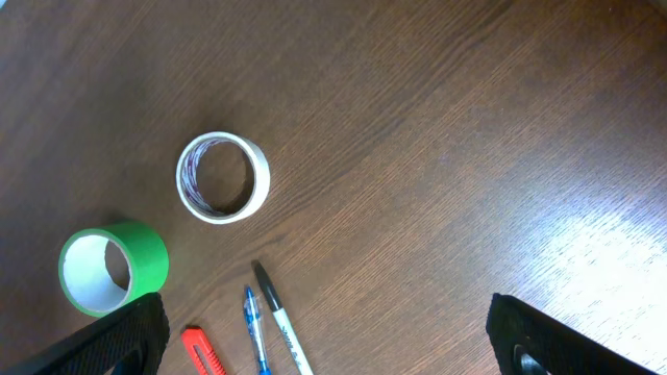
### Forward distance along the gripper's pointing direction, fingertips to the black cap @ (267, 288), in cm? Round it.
Around 20 cm to go.

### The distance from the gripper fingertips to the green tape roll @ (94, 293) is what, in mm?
About 371 mm.

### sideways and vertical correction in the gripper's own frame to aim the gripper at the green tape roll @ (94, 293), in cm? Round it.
Move the gripper 25 cm left and 18 cm down.

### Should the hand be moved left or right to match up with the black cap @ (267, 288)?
Pretty sure it's left.

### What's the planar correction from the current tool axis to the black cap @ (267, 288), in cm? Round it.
The alignment correction needed for the black cap @ (267, 288) in the gripper frame is 7 cm left and 17 cm down.

